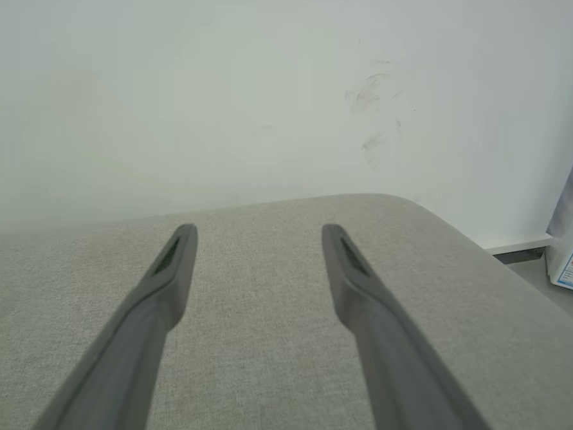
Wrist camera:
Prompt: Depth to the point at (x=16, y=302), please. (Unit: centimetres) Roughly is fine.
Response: 25 centimetres

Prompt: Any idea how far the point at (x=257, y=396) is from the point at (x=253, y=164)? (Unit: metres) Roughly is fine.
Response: 0.45 metres

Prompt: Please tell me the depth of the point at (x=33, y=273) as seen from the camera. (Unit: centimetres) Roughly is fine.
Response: 29 centimetres

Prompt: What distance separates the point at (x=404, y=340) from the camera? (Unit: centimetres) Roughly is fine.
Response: 7 centimetres

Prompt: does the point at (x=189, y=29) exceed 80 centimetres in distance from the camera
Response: no

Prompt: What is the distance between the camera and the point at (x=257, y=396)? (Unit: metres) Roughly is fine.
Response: 0.20 metres

